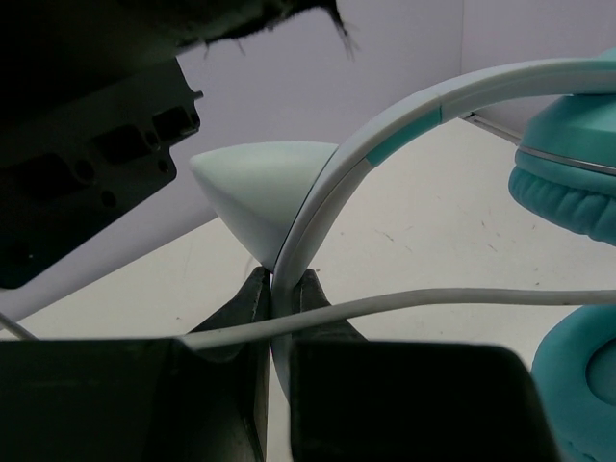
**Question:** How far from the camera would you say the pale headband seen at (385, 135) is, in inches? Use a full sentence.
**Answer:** The pale headband seen at (385, 135) sits 4.2 in from the camera.

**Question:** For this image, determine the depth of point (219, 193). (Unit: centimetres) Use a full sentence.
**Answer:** Point (219, 193) is at a depth of 13.2 cm.

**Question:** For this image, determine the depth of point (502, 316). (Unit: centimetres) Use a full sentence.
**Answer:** Looking through the camera, point (502, 316) is about 41.7 cm away.

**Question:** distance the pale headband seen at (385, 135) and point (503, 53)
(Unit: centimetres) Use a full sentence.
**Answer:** The distance separating the pale headband seen at (385, 135) and point (503, 53) is roughly 67.4 cm.

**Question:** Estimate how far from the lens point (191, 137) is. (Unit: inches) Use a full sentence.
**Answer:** Point (191, 137) lies at roughly 22.8 in from the camera.

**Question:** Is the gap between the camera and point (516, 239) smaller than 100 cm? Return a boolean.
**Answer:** True

